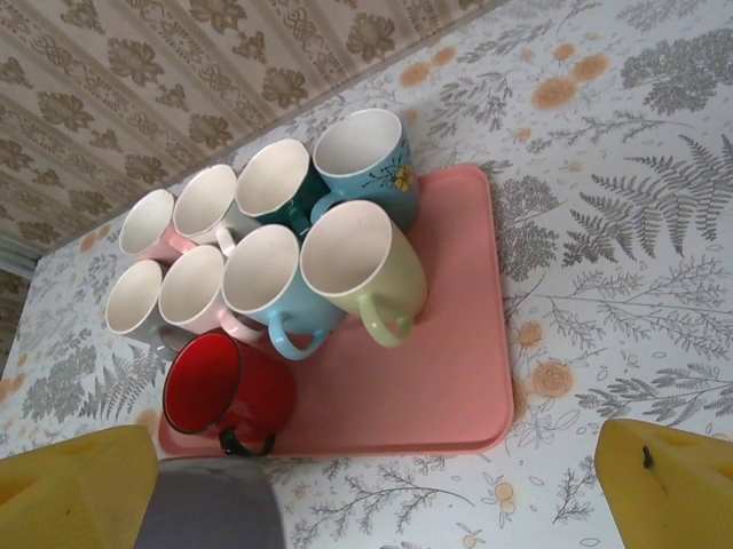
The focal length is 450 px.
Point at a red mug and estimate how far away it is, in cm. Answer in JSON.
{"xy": [243, 395], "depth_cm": 36.2}
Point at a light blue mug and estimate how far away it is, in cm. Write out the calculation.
Pixel: (347, 149)
Endpoints: (316, 167), (414, 171)
Span in pixels = sqrt((414 - 316)^2 + (171 - 167)^2) = 98 px
Real span: about 8.6 cm
Distance from the camera = focal length * real span / span in pixels = 450 * 8.6 / 98 = 39.5 cm
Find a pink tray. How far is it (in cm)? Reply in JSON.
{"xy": [433, 395], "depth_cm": 36.9}
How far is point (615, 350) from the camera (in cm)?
32.2
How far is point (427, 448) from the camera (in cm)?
35.2
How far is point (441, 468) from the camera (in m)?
0.344
